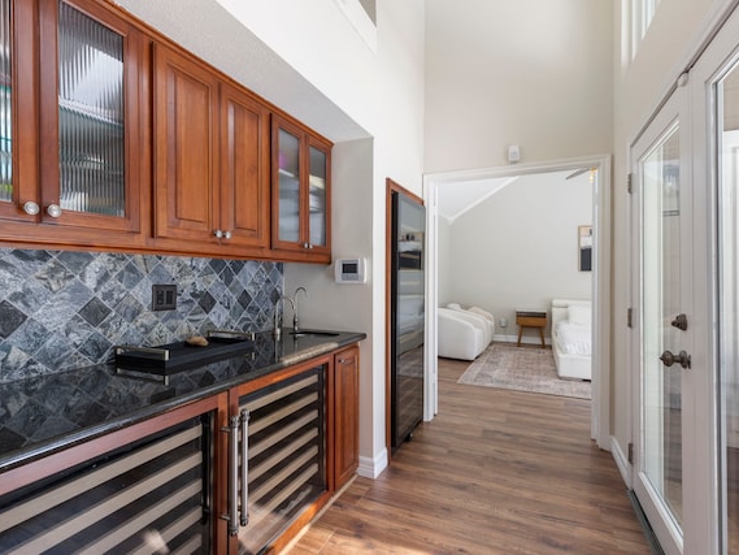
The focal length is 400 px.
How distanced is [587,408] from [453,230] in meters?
4.87

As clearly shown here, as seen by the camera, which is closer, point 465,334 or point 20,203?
point 20,203

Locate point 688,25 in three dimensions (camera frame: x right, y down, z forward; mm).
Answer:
(1170, -924, 1480)

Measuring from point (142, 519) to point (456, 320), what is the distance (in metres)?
4.92

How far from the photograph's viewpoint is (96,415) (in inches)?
41.0

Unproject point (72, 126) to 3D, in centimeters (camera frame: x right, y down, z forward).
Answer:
(-92, -47, 120)

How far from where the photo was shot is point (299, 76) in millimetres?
1741

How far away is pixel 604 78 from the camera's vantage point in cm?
293

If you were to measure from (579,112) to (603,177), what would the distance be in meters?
0.53

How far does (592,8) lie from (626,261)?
192 centimetres

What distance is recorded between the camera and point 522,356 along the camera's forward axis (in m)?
6.10

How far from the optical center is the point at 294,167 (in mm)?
2261

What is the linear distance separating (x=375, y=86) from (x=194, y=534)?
246 cm

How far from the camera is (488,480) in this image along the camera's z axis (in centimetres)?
248

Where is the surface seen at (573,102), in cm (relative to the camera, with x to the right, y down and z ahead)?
(153, -132, 301)

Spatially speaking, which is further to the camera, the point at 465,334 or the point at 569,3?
the point at 465,334

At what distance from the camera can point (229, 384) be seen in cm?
140

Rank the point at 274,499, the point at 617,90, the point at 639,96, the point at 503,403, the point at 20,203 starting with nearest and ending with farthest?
the point at 20,203, the point at 274,499, the point at 639,96, the point at 617,90, the point at 503,403

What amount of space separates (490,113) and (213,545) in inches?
130

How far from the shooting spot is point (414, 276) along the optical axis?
313cm

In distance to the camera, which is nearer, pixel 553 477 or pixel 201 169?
pixel 201 169

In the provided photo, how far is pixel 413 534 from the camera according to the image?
195 centimetres

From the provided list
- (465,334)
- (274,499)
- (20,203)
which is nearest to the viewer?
(20,203)
